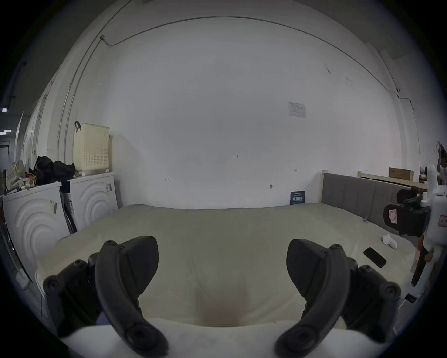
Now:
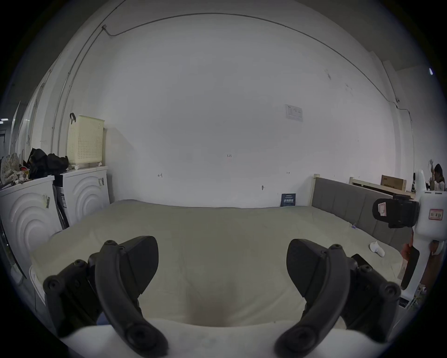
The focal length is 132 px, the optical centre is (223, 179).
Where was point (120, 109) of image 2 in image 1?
[125, 116]
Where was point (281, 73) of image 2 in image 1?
[281, 70]
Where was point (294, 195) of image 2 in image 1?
[303, 192]
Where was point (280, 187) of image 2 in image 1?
[288, 185]
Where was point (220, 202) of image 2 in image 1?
[228, 203]
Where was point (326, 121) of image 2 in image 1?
[330, 116]
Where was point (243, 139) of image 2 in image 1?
[249, 139]
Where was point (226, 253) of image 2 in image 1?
[236, 253]
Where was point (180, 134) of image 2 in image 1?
[185, 137]
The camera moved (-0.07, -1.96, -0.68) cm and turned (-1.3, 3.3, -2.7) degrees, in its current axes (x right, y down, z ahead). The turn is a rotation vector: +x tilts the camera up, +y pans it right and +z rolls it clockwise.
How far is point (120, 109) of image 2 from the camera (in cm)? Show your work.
In image 1: (125, 116)
Lens distortion: too large to triangulate
Depth by eye ≈ 101.3 cm
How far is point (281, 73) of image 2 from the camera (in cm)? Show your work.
In image 1: (281, 70)
Lens distortion: too large to triangulate
Depth by eye ≈ 107.0 cm
